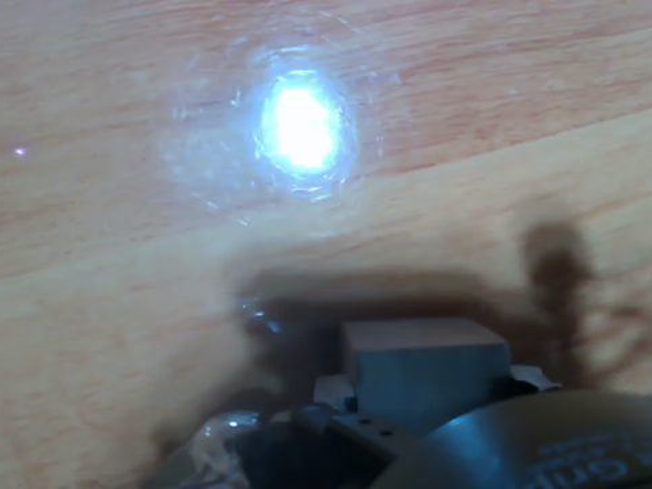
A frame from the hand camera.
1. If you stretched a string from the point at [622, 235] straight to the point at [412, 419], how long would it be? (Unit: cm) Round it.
13 cm or so.
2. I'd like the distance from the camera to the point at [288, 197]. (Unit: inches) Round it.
About 9 in from the camera.
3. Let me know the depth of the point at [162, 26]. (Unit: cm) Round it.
Roughly 23 cm from the viewpoint.
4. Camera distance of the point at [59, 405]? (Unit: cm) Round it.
The depth is 23 cm.
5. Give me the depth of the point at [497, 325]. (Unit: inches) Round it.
About 10 in.
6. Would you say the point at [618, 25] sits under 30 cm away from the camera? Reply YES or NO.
YES
